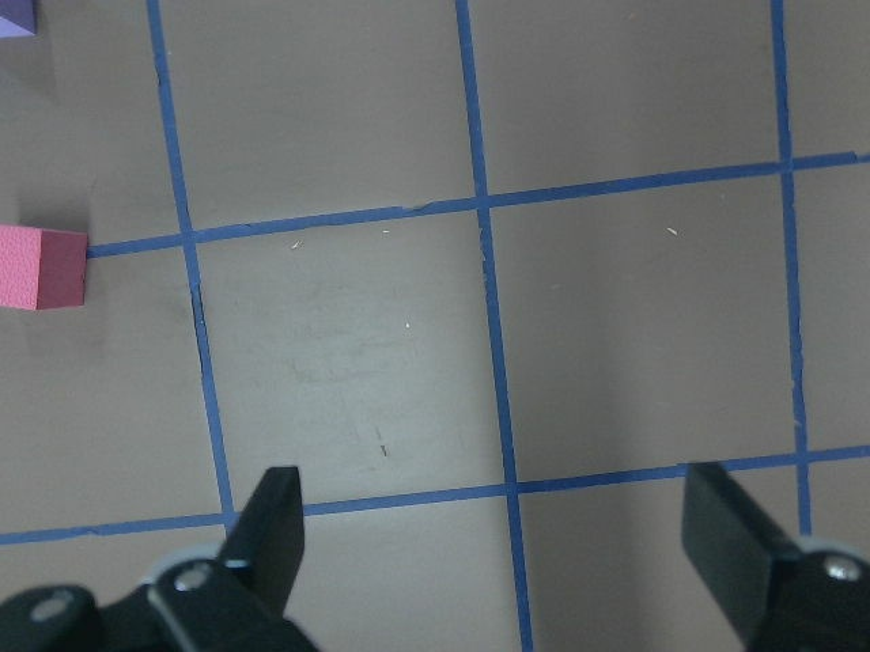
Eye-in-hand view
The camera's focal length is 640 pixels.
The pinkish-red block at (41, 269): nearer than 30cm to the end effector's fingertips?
Nope.
